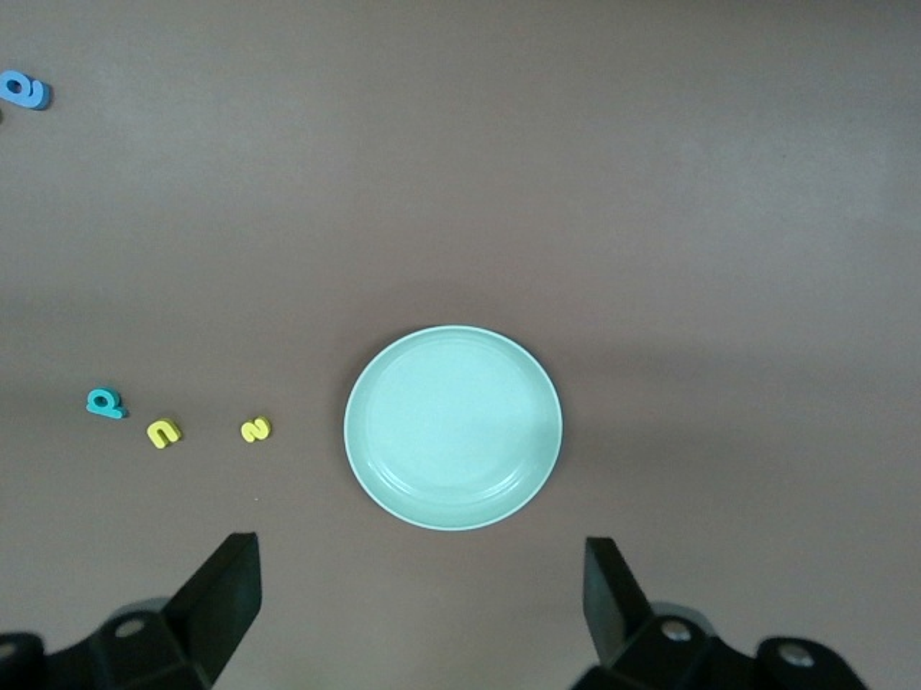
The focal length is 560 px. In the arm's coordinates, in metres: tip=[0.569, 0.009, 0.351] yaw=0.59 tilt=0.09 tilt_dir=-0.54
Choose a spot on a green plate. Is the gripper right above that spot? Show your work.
Green plate: at (452, 427)
Going straight down, the gripper lands at: (433, 339)
Gap right in the picture: about 0.016 m
Gap up in the picture: about -0.088 m
Picture right, in the arm's axes = (cos(yaw), sin(yaw)) = (cos(0.59), sin(0.59)) = (0.831, 0.556)
Picture up, in the arm's axes = (-sin(yaw), cos(yaw)) = (-0.556, 0.831)
Move = gap right * picture right + gap up * picture up = 0.016 * (0.831, 0.556) + (-0.088) * (-0.556, 0.831) = (0.062, -0.064) m
Target = tip + move = (0.569, 0.009) + (0.062, -0.064) = (0.631, -0.055) m
Distance to move = sqrt(0.062^2 + (-0.064)^2) = 0.089 m
Lined up (within 0.02 m)? 0.089 >= 0.02, so no
